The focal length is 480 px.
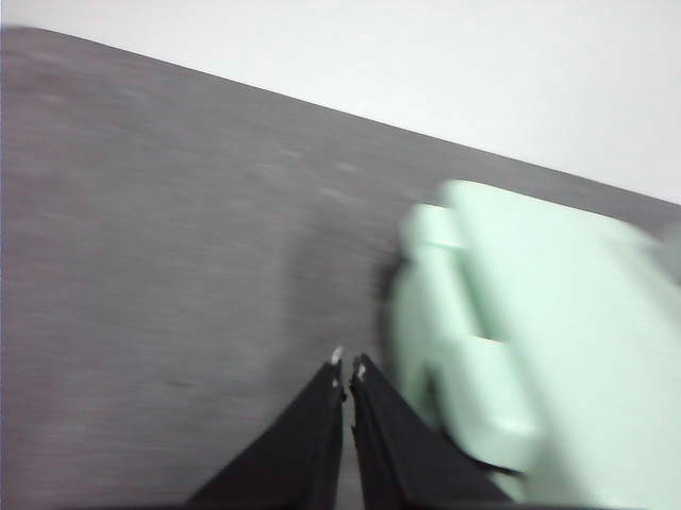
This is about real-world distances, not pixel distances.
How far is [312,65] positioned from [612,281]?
19.63 inches

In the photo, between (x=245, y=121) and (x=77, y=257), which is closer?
(x=77, y=257)

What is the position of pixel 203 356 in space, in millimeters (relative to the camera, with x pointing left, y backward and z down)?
(79, -263, 55)

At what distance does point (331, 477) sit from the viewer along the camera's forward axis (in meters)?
0.10

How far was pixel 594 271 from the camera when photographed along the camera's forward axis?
28.3 centimetres

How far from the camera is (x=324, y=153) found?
1.791 ft

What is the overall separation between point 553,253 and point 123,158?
1.114 feet

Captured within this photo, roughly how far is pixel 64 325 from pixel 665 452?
276mm

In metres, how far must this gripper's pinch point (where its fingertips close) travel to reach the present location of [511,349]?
0.11

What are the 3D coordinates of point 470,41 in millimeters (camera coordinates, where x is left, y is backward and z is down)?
(-162, -645, -284)

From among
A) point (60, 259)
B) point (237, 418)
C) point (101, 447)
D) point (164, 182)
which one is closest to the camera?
point (101, 447)

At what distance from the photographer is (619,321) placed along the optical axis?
24.3 cm

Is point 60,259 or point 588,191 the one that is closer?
point 60,259

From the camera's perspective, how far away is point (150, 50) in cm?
62.0

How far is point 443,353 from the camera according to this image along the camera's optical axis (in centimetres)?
22.2

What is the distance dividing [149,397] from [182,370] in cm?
2.2

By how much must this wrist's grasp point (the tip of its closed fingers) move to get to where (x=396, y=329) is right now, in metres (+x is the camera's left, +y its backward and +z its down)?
(-0.029, -0.175, 0.016)

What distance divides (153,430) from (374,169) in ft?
1.29

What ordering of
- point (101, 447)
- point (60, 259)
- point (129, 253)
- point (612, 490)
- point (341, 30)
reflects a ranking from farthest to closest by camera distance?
1. point (341, 30)
2. point (129, 253)
3. point (60, 259)
4. point (101, 447)
5. point (612, 490)

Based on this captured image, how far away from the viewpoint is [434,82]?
2.212ft

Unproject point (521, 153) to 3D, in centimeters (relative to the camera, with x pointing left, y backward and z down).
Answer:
(-26.8, -75.0, -15.8)

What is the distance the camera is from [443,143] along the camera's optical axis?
0.71m

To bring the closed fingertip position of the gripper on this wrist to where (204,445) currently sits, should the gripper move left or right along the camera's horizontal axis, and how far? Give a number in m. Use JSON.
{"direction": "left", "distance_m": 0.067}

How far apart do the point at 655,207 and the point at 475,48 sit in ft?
1.27

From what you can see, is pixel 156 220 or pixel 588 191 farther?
pixel 588 191

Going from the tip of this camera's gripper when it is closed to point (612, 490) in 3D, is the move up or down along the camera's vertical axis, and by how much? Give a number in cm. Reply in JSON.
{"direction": "down", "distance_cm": 4.7}

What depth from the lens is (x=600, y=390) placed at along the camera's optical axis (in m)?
0.20
